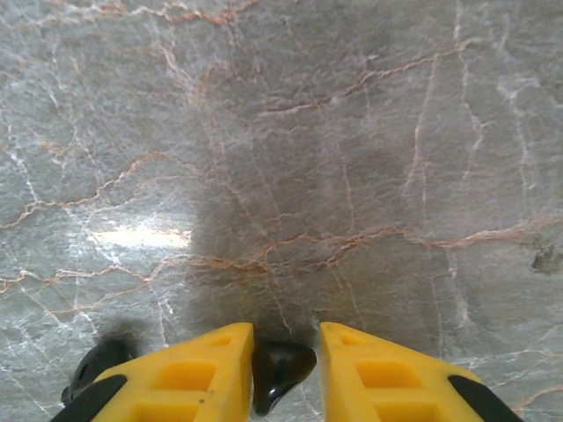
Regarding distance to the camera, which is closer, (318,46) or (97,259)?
(318,46)

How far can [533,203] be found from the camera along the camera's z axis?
0.07m

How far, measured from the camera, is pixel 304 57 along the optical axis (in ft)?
0.21

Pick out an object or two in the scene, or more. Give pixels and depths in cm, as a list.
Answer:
- black stemmed earbud [280,365]: 8.7 cm

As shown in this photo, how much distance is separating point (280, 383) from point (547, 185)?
0.252 feet

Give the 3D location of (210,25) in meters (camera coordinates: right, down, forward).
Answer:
(-0.014, -0.034, 0.064)

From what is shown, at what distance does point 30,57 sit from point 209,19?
0.122ft

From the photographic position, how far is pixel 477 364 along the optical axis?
3.64 inches

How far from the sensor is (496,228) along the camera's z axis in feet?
0.25

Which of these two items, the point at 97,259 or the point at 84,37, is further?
the point at 97,259

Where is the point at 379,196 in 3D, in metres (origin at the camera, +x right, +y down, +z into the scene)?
(0.021, -0.003, 0.075)

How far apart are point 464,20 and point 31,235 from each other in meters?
0.11

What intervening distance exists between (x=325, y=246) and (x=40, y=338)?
3.41 inches

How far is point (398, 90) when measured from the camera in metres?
0.07

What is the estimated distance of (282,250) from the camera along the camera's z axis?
0.08 meters

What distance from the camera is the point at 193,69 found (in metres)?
0.07

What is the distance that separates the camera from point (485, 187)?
7.3 cm
